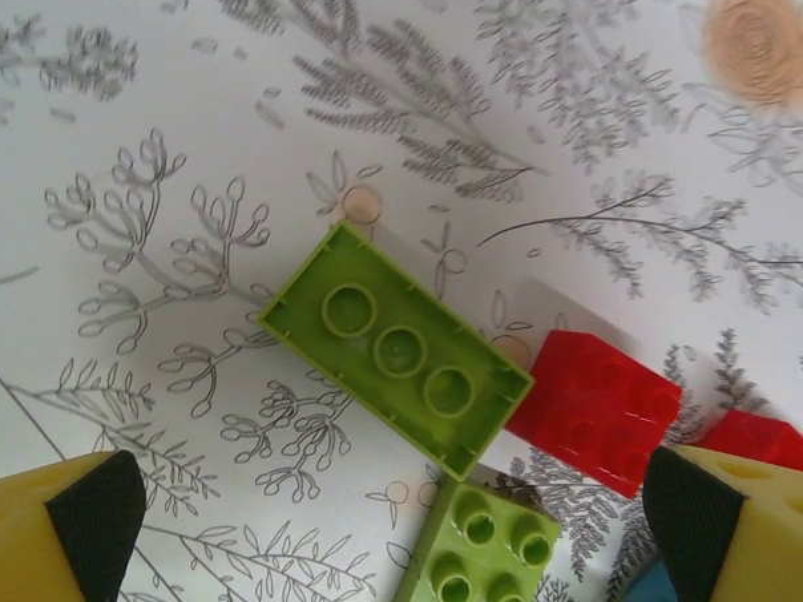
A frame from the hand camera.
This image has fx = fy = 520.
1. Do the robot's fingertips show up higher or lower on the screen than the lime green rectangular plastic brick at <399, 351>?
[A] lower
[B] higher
[A]
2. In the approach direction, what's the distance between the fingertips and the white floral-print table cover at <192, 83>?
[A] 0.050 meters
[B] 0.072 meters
[B]
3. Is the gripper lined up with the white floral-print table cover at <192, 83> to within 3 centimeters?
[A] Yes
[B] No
[B]
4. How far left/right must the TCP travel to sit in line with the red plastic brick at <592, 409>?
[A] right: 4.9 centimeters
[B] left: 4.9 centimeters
[A]
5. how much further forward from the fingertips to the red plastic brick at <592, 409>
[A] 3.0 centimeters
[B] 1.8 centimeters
[A]
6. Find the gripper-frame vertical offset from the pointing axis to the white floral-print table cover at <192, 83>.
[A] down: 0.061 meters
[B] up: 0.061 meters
[B]
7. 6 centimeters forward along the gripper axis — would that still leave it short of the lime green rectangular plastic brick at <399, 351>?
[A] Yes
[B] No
[B]
